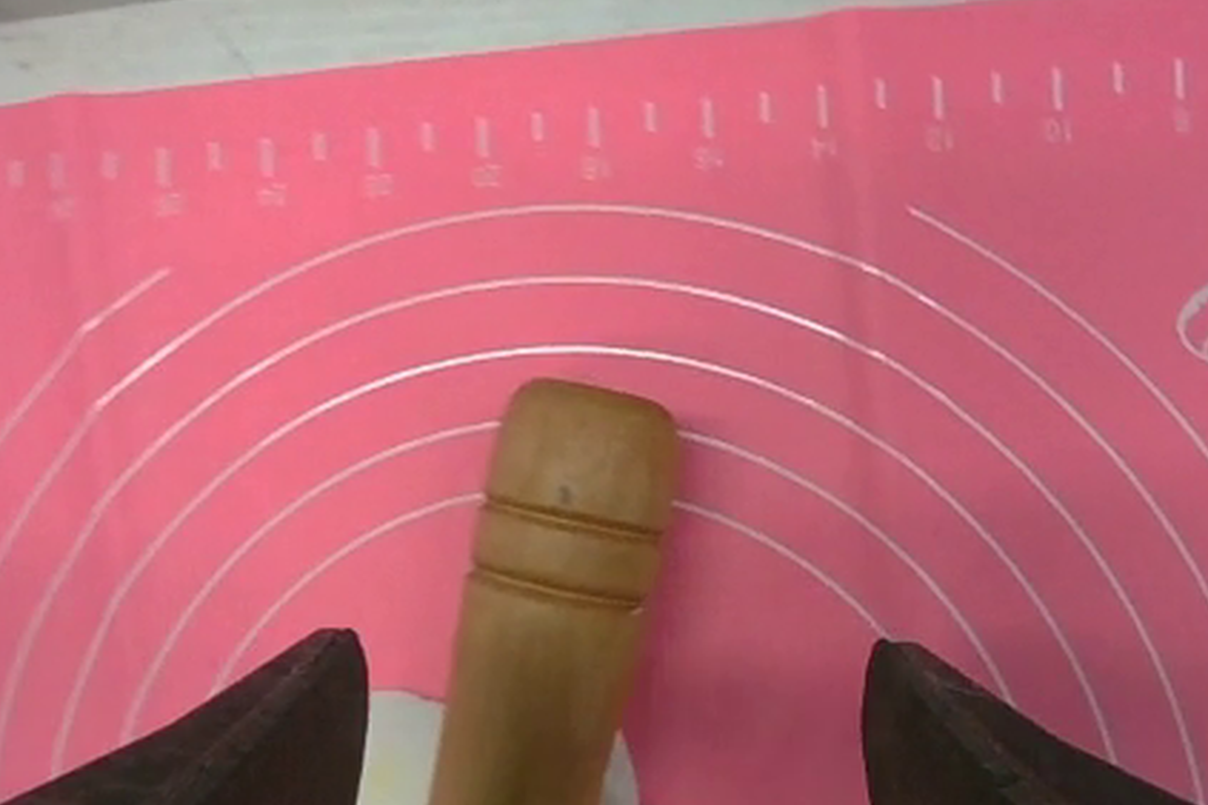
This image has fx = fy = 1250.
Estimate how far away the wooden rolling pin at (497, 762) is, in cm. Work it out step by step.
Real size ≈ 2.4 cm
Edges: (441, 751), (600, 784)
Size in pixels = √((600 - 441)² + (784 - 751)²) = 162 px
Distance = focal length × real size / size in pixels = 1250 × 2.4 / 162 = 18.5 cm
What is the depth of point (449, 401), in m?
0.214
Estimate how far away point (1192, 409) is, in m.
0.200
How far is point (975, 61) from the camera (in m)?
0.203
